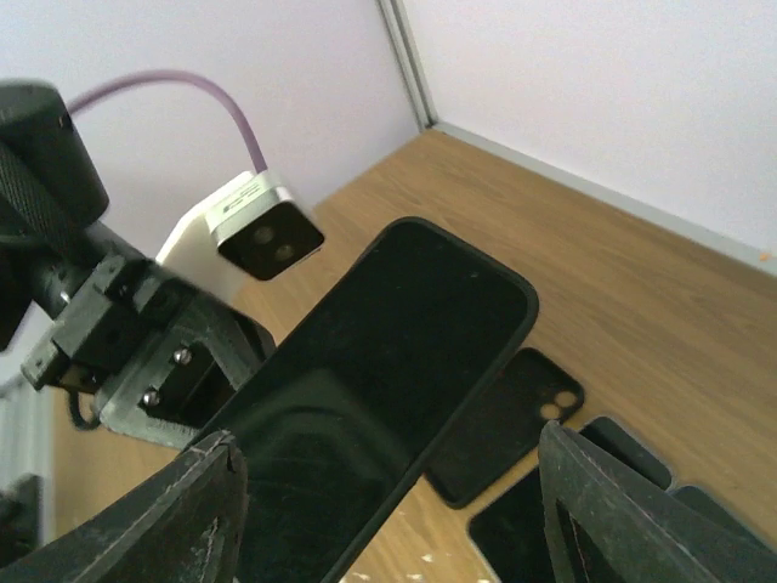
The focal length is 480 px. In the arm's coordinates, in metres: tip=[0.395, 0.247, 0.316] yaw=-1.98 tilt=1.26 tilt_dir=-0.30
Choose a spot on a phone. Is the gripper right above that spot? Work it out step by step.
Phone: pixel (338, 424)
Spot straight below the gripper: below the image
Error right in the image: about -0.040 m
Error up in the image: about 0.045 m
Image right, in the arm's axes = (cos(yaw), sin(yaw)) = (cos(-1.98), sin(-1.98)) = (-0.398, -0.917)
Image up, in the arm's axes = (-sin(yaw), cos(yaw)) = (0.917, -0.398)
Move = error right * image right + error up * image up = -0.040 * (-0.398, -0.917) + 0.045 * (0.917, -0.398) = (0.057, 0.019) m
Goal = tip + move = (0.395, 0.247) + (0.057, 0.019) = (0.452, 0.266) m
Length of the move = sqrt(0.057^2 + 0.019^2) = 0.060 m
Lined up (within 0.02 m)? 0.060 >= 0.02, so no
